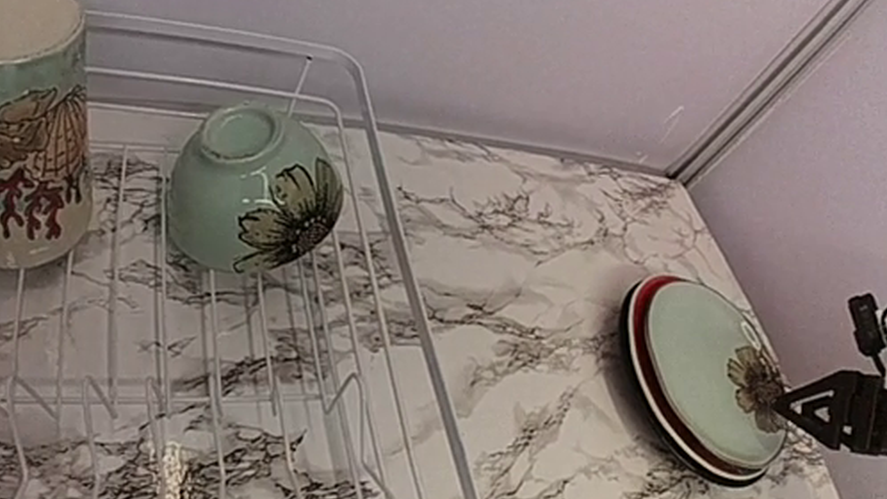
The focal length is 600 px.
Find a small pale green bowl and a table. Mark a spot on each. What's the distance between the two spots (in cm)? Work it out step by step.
Small pale green bowl: pixel (253, 186), depth ~ 32.9 cm
Table: pixel (570, 248), depth ~ 58.0 cm
Offset across the image ~ 23.6 cm
Depth offset = 58.0 - 32.9 = 25.1 cm
Straight-line distance = sqrt(offset across the image**2 + depth offset**2) = sqrt(23.6**2 + 25.1**2) = 34.5 cm
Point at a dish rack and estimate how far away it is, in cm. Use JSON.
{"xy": [414, 375], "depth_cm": 41.4}
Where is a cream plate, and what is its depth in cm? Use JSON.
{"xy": [683, 433], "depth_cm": 45.0}
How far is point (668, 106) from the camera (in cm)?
68.9
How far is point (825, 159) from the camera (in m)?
0.643
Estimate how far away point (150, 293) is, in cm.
35.5
